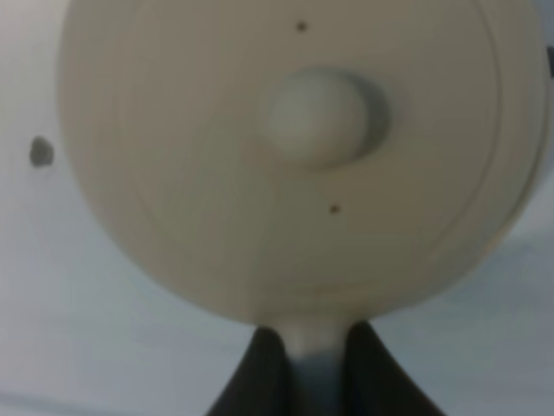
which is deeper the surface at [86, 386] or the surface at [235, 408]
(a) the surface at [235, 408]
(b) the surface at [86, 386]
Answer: (b)
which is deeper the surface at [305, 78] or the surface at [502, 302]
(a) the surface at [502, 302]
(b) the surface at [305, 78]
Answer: (a)
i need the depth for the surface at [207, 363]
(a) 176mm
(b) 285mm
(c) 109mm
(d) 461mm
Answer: (a)
